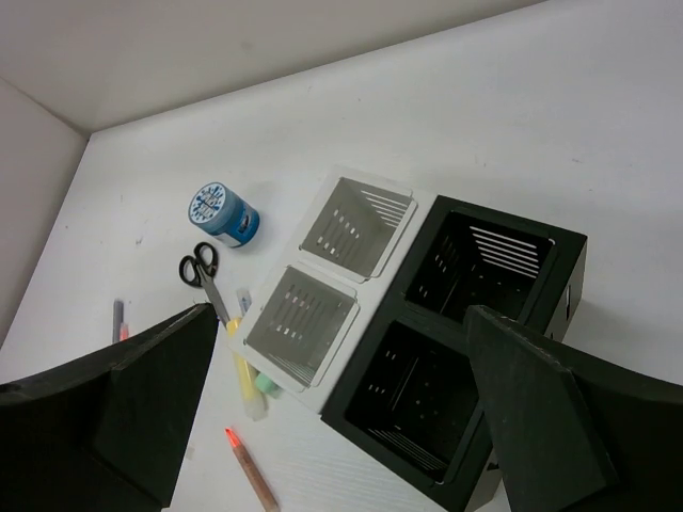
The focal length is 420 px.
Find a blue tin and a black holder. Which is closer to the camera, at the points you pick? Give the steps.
Blue tin: pixel (219, 212), depth ~ 52.2 cm
Black holder: pixel (403, 400), depth ~ 37.5 cm
Comparison: 37.5 < 52.2
Closer: black holder
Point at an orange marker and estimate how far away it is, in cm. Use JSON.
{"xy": [261, 490], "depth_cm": 42.1}
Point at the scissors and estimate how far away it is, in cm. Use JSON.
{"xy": [203, 274], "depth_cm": 58.3}
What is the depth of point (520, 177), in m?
0.438
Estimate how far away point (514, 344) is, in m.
0.104
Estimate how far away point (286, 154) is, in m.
0.615
